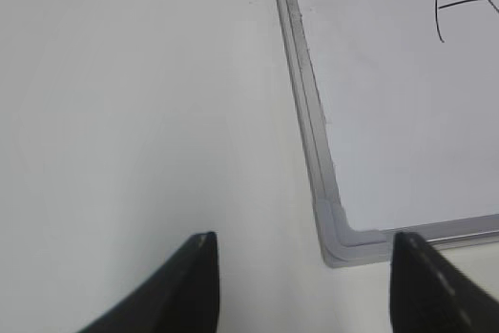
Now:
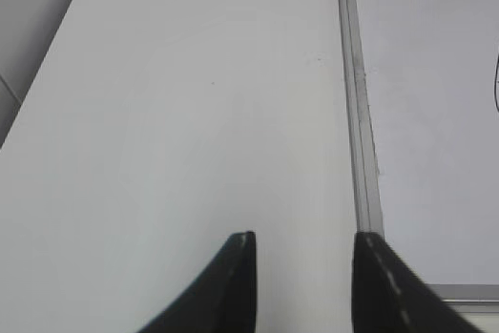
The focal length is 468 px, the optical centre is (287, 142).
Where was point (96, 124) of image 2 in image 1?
[10, 105]
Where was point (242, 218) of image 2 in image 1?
[188, 188]
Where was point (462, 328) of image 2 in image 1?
on the gripper
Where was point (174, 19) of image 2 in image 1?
out of view
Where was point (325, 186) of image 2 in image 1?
[272, 142]
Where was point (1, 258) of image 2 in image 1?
out of view
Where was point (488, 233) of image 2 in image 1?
[439, 169]
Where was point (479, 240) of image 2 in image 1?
[431, 178]
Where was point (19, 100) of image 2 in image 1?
out of view
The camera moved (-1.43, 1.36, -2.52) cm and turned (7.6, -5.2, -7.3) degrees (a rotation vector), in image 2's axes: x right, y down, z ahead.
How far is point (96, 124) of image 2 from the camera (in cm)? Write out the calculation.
Same point in image 1: (10, 105)
Lens distortion: small
With the camera's turn undone = (10, 105) rotated by (-7.6, 5.2, 7.3) degrees = (69, 137)
Shift in x = 69 - 96 = -27 px
Pixels from centre = 69 - 287 = -218 px
Depth = (focal length × move right - pixels from centre × move ahead) / shift = (468 × (-1.43) - (-218) × (-2.52)) / (-27) = (-669.24 - 549.36) / (-27) = -1218.6 / (-27) = 45.1 cm
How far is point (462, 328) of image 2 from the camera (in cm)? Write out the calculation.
Same point in image 1: it moves with the camera, so can't triangulate
Depth ≈ 7.7 cm
